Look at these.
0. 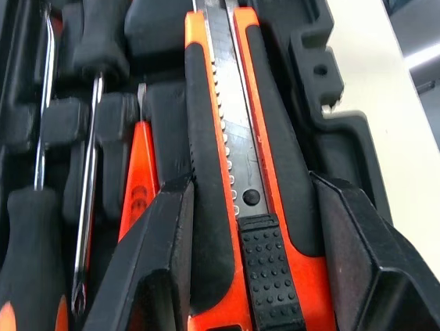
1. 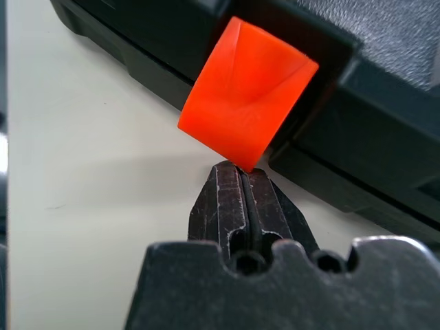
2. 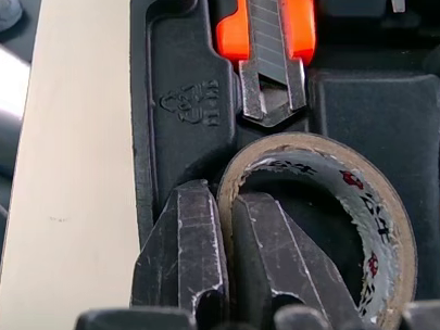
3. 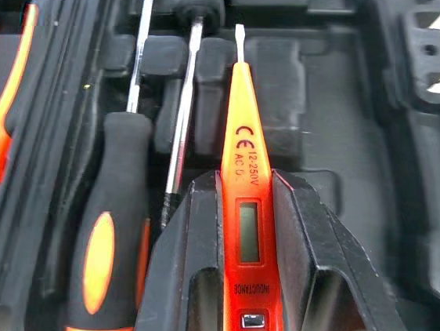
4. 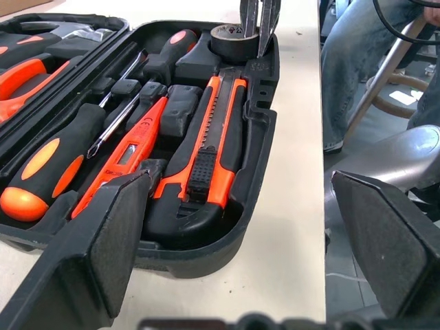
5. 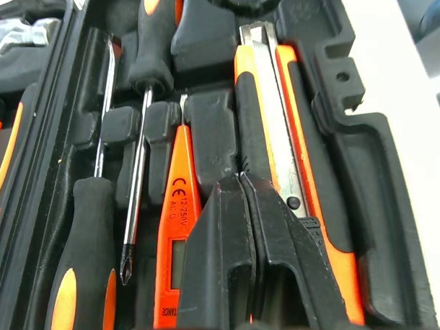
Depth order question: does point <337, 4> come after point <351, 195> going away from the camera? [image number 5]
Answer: Yep
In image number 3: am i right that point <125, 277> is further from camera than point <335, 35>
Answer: Nope
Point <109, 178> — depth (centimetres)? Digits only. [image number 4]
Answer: 14.3
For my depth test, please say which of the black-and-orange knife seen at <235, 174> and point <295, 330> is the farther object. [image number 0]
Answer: black-and-orange knife seen at <235, 174>
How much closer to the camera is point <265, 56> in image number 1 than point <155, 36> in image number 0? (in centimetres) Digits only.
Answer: 6.1
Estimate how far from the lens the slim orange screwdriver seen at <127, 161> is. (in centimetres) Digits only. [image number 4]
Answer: 15.2
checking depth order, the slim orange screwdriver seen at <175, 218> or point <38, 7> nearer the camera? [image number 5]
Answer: slim orange screwdriver seen at <175, 218>
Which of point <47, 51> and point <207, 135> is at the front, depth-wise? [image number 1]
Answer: point <207, 135>
